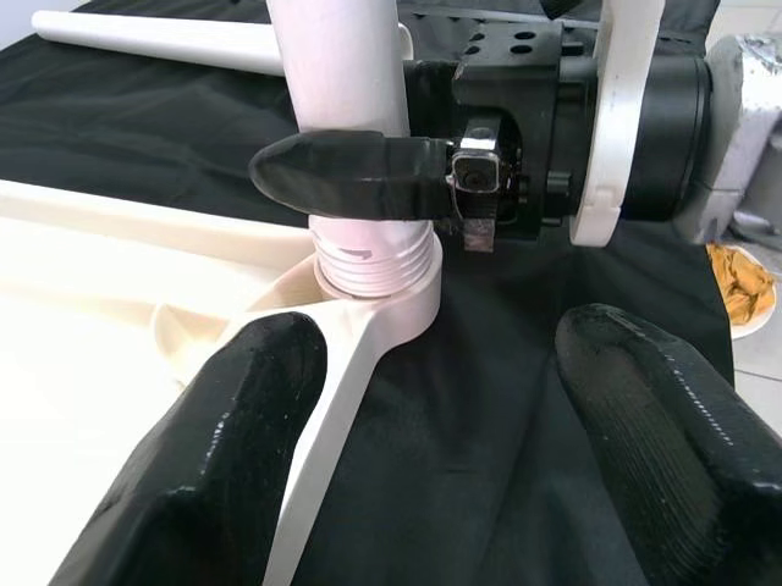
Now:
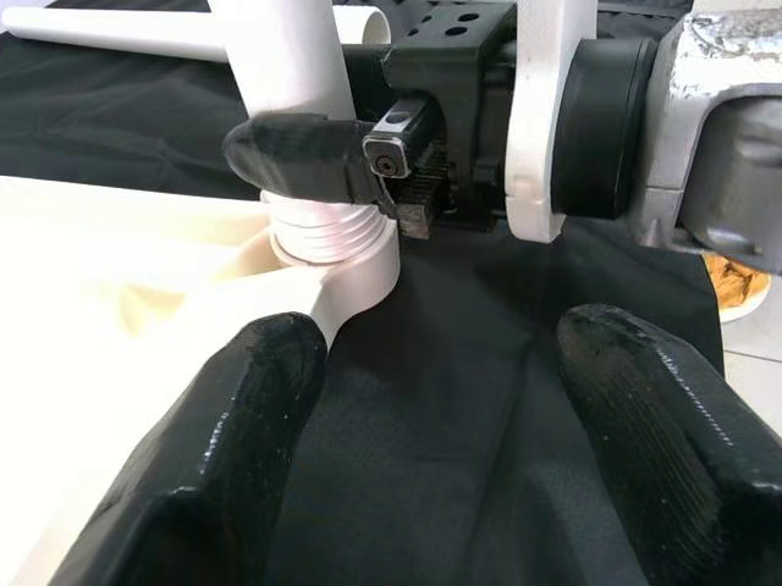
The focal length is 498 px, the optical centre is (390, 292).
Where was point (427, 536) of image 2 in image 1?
[445, 546]
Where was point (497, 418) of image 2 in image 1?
[515, 433]
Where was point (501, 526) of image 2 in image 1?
[518, 539]
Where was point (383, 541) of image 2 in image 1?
[403, 549]
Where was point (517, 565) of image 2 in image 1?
[533, 578]
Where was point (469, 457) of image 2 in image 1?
[487, 470]
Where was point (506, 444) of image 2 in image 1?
[523, 459]
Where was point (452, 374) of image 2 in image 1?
[471, 388]
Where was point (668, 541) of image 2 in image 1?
on the gripper
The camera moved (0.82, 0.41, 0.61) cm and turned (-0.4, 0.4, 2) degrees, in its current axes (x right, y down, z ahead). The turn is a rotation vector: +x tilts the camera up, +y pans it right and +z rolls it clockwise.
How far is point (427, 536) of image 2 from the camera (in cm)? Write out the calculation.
In image 1: (445, 546)
Lens distortion: small
Without the rotation = (445, 546) rotated by (0.4, -0.4, -2) degrees = (450, 539)
Shift in x = 450 - 427 = 23 px
Pixels from centre = 450 - 390 = 60 px
Depth = (focal length * move right - pixels from centre * move ahead) / shift = (498 * 0.82 - 60 * 0.61) / 23 = (408.36 - 36.6) / 23 = 371.76 / 23 = 16.2 cm
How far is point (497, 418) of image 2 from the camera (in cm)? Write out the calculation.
In image 1: (515, 433)
Lens distortion: small
Without the rotation = (515, 433) rotated by (0.4, -0.4, -2) degrees = (516, 425)
Shift in x = 516 - 497 = 19 px
Pixels from centre = 516 - 390 = 126 px
Depth = (focal length * move right - pixels from centre * move ahead) / shift = (498 * 0.82 - 126 * 0.61) / 19 = (408.36 - 76.86) / 19 = 331.5 / 19 = 17.4 cm
